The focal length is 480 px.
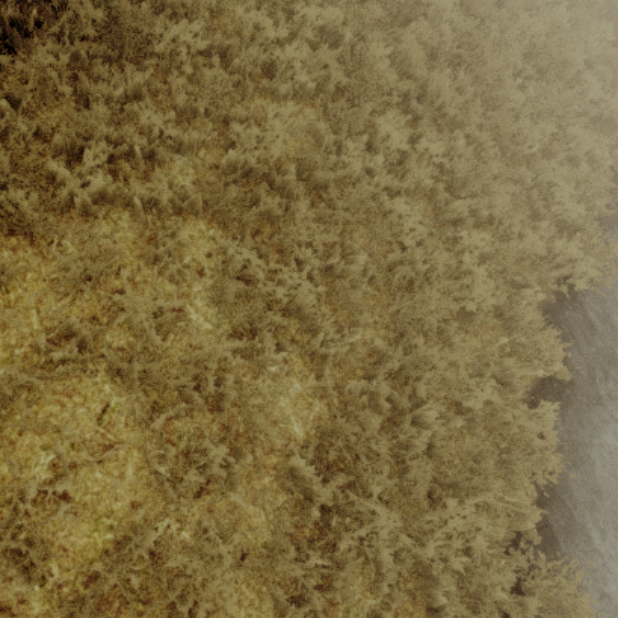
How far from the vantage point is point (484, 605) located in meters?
4.76

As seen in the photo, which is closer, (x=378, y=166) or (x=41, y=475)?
(x=41, y=475)

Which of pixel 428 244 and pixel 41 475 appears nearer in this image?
pixel 41 475

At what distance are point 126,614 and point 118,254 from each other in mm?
2603

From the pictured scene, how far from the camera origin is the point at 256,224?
481 cm

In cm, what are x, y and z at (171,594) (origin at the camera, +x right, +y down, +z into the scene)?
(-96, 192, 352)

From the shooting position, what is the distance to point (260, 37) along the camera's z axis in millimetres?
4983

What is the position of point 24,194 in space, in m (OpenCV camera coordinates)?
(-2.22, -0.90, 3.56)

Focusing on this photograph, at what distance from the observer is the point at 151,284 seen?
4128 millimetres

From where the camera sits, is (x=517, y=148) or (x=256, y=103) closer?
(x=256, y=103)

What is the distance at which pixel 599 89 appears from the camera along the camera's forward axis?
8007 millimetres

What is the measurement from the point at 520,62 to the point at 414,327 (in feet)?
17.8

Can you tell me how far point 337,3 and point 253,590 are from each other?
650 centimetres

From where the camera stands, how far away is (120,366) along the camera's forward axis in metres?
3.57

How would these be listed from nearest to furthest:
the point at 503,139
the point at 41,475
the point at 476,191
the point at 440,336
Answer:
the point at 41,475
the point at 440,336
the point at 476,191
the point at 503,139

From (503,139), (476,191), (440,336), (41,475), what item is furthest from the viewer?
(503,139)

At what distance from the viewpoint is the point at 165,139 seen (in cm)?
432

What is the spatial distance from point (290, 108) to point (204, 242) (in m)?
1.70

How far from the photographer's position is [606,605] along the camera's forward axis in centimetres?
558

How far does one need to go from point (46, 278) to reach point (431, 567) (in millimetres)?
3953

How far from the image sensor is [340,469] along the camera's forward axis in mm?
4513

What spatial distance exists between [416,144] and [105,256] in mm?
3771

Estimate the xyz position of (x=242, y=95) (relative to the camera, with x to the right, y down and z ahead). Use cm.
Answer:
(-76, -243, 519)
